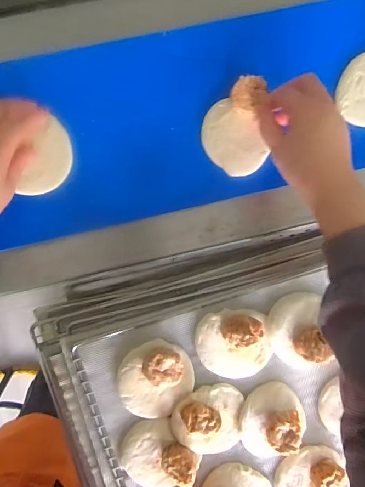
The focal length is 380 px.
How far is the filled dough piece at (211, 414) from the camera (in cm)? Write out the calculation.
Opposite edges: (170, 418), (238, 418)
Real size ≈ 7.5 cm
Size in pixels = 238 - 170 = 68 px
Distance = focal length · real size / size in pixels = 380 · 7.5 / 68 = 41.9 cm
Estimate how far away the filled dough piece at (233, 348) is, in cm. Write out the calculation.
Opposite edges: (194, 345), (270, 345)
Real size ≈ 8.2 cm
Size in pixels = 270 - 194 = 76 px
Distance = focal length · real size / size in pixels = 380 · 8.2 / 76 = 41.0 cm
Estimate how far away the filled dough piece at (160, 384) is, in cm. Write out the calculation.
Opposite edges: (156, 339), (156, 418)
Real size ≈ 8.5 cm
Size in pixels = 418 - 339 = 79 px
Distance = focal length · real size / size in pixels = 380 · 8.5 / 79 = 40.9 cm
